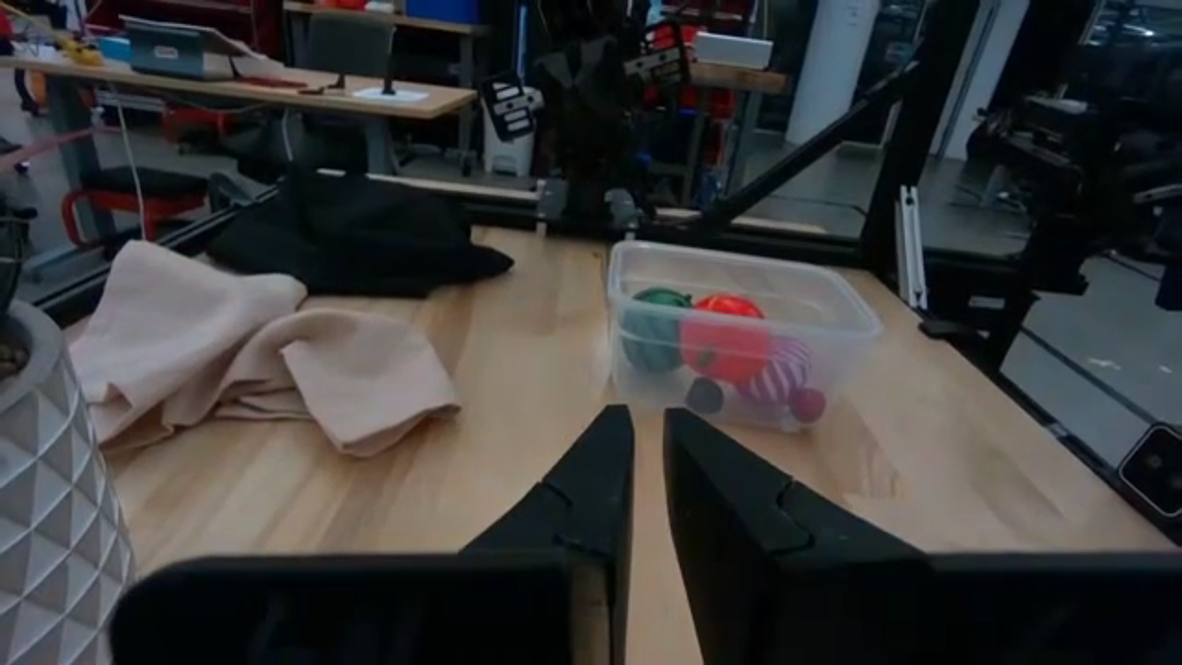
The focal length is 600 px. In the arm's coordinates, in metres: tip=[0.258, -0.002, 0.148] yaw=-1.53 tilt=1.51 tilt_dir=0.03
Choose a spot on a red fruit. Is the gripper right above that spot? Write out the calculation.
Red fruit: pixel (724, 350)
Spot straight below the gripper: below the image
Gap right in the image ≈ 0.084 m
Gap up in the image ≈ 0.248 m
Image right, in the arm's axes = (cos(yaw), sin(yaw)) = (cos(-1.53), sin(-1.53)) = (0.041, -0.999)
Image up, in the arm's axes = (-sin(yaw), cos(yaw)) = (0.999, 0.041)
Move = gap right × image right + gap up × image up = 0.084 × (0.041, -0.999) + 0.248 × (0.999, 0.041) = (0.251, -0.074) m
Goal = tip + move = (0.258, -0.002) + (0.251, -0.074) = (0.509, -0.076) m
Length of the move = √(0.251² + (-0.074)²) = 0.262 m
Lined up (within 0.02 m)? 0.262 ≥ 0.02, so no
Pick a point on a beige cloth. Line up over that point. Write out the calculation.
Beige cloth: pixel (198, 344)
Spot straight below the gripper: below the image
Gap right in the image ≈ -0.225 m
Gap up in the image ≈ 0.219 m
Image right, in the arm's axes = (cos(yaw), sin(yaw)) = (cos(-1.53), sin(-1.53)) = (0.041, -0.999)
Image up, in the arm's axes = (-sin(yaw), cos(yaw)) = (0.999, 0.041)
Move = gap right × image right + gap up × image up = -0.225 × (0.041, -0.999) + 0.219 × (0.999, 0.041) = (0.210, 0.234) m
Goal = tip + move = (0.258, -0.002) + (0.210, 0.234) = (0.468, 0.232) m
Length of the move = √(0.210² + 0.234²) = 0.314 m
Already lined up (within 0.02 m)? 0.314 ≥ 0.02, so no
